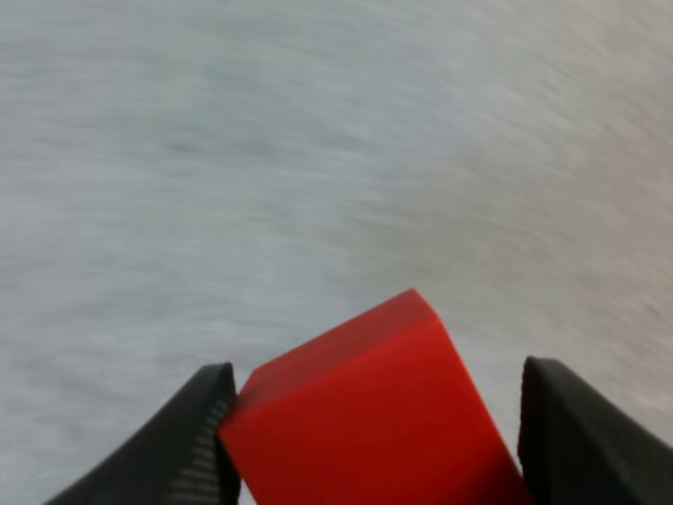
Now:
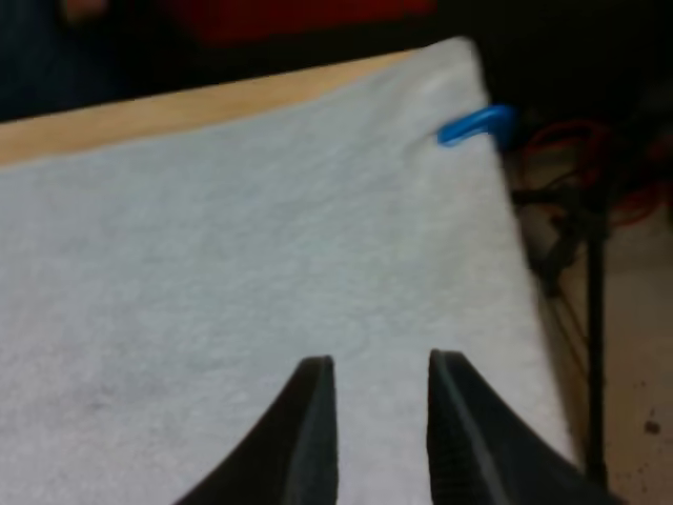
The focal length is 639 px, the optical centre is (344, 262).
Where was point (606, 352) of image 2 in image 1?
out of view
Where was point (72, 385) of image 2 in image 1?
[190, 104]
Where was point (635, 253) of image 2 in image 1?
out of view
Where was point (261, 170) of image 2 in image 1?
out of view
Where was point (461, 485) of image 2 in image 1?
on the gripper
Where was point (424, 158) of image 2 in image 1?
out of view
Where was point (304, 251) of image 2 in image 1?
[537, 31]
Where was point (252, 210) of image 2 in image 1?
out of view
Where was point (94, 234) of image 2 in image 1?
out of view
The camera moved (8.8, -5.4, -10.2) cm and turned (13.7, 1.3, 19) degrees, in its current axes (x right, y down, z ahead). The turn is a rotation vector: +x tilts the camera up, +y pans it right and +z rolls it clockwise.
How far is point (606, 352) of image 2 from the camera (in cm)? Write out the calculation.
Match in image 1: out of view, so can't triangulate
Depth ≈ 113.8 cm
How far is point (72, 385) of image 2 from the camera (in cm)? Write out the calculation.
Match in image 1: (190, 104)
Lens distortion: small
Without the rotation = (190, 104) rotated by (-13.7, -1.3, -19) degrees = (160, 316)
Shift in x = 160 - 72 = 88 px
Pixels from centre = 160 - 344 = -184 px
Depth = (focal length × move right - pixels from centre × move ahead) / shift = (639 × 8.8 - (-184) × (-10.2)) / 88 = (5623.2 - 1876.8) / 88 = 3746.4 / 88 = 42.6 cm
